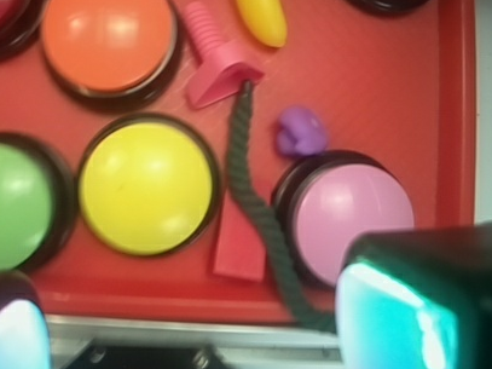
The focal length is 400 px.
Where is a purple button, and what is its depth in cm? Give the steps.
Location: (352, 201)
Endpoints: (298, 251), (394, 179)
Apparent size = sqrt((394 - 298)^2 + (251 - 179)^2) = 120 px
Actual size: about 6.9 cm
Depth = focal length * actual size / apparent size = 400 * 6.9 / 120 = 23.0 cm
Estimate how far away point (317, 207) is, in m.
0.224
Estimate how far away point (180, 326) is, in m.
0.240
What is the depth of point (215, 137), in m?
0.250
